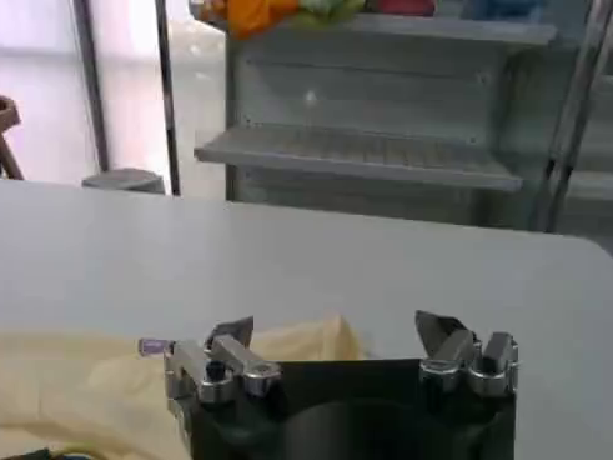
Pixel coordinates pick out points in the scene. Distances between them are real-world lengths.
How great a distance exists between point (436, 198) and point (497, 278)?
1030mm

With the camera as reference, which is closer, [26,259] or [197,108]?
[26,259]

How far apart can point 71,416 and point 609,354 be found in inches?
16.46

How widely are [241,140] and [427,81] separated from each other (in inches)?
24.72

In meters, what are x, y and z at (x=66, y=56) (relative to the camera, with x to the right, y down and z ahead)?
(-0.991, -0.714, 1.766)

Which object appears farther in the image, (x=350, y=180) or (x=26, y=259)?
(x=350, y=180)

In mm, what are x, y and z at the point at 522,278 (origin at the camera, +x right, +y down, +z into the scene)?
(245, 54, 454)

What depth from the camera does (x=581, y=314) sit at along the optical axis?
0.392 meters

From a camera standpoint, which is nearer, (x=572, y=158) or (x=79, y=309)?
(x=79, y=309)

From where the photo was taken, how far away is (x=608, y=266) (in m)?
0.489

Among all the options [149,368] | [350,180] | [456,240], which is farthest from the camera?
[350,180]

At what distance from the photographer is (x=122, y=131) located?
1.831 m

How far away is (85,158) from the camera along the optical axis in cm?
193.2

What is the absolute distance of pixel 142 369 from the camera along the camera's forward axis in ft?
1.015

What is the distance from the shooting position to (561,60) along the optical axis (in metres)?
0.921

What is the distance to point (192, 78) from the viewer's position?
1646mm

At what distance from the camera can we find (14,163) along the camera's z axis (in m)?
1.508

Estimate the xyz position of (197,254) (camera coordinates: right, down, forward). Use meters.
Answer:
(-0.123, 0.028, 0.476)

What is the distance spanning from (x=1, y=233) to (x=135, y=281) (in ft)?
0.718

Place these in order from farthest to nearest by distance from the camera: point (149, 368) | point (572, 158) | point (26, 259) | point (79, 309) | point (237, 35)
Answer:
1. point (237, 35)
2. point (572, 158)
3. point (26, 259)
4. point (79, 309)
5. point (149, 368)

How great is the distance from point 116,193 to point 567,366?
62.2 cm

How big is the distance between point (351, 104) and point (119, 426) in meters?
1.292

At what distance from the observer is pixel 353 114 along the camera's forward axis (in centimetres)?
141.1
